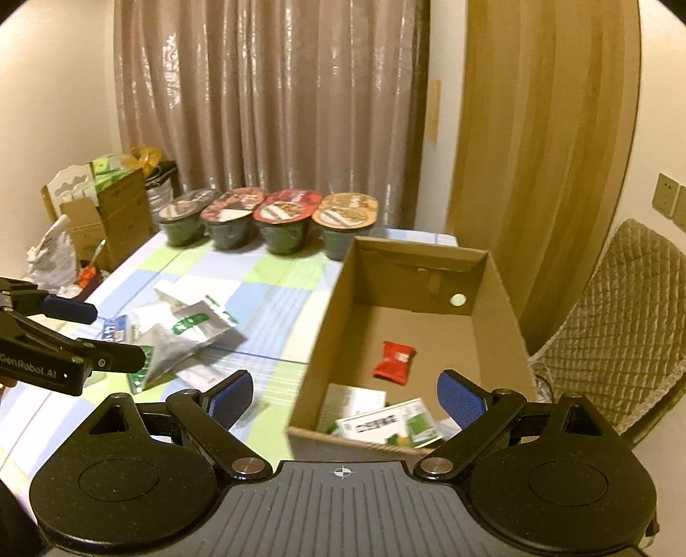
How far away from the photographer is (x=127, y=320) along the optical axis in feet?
1.58

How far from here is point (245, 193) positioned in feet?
2.57

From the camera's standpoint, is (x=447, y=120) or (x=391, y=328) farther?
(x=447, y=120)

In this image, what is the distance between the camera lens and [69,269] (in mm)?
1030

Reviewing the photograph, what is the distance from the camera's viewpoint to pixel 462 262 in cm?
47.6

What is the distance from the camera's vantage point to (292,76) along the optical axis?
4.637 ft

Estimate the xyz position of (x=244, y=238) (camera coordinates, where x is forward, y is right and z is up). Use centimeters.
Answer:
(72.2, -21.6, 12.2)

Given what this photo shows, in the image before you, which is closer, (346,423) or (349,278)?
(346,423)

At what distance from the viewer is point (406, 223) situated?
186.9 centimetres

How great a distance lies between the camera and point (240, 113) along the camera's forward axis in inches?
60.20

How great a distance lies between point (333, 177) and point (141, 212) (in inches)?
42.88

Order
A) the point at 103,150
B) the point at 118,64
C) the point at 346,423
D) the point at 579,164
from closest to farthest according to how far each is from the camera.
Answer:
the point at 346,423, the point at 579,164, the point at 118,64, the point at 103,150

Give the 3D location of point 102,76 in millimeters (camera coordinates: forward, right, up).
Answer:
(1553, -1822, 1663)

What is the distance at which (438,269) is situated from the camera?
489 millimetres

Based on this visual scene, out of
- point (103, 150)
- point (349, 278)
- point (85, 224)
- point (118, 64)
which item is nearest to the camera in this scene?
point (349, 278)

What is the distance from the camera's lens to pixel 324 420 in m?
0.35

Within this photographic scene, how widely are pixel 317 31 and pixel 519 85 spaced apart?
1.29 metres

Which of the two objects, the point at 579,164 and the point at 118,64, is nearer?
the point at 579,164

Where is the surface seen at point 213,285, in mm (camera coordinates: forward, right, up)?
(612, -248, 10)

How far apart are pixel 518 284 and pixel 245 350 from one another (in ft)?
2.71

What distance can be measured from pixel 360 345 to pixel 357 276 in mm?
117

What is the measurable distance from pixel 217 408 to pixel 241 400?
18 mm

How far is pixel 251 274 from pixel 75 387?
1.712ft
